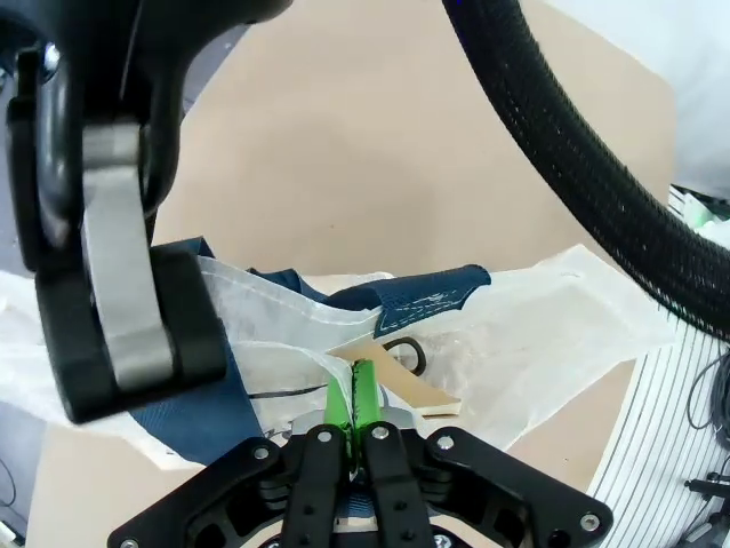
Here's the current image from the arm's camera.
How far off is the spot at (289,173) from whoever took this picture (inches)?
16.4 in
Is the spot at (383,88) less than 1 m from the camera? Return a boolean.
true
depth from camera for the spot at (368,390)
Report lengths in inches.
5.1 in
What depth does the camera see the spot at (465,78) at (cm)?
45.5 cm
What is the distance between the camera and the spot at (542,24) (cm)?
48.7 cm
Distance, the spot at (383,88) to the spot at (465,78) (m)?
0.105 m
